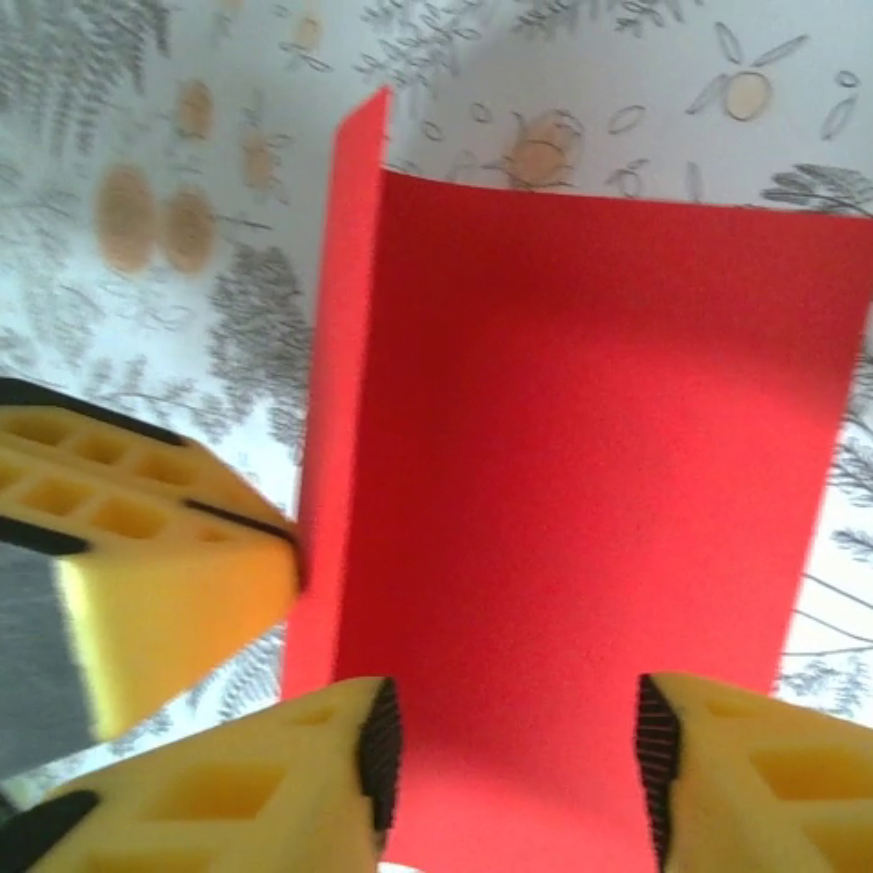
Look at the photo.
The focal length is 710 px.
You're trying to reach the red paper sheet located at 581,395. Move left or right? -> right
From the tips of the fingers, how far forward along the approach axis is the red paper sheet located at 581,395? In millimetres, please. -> 85 mm
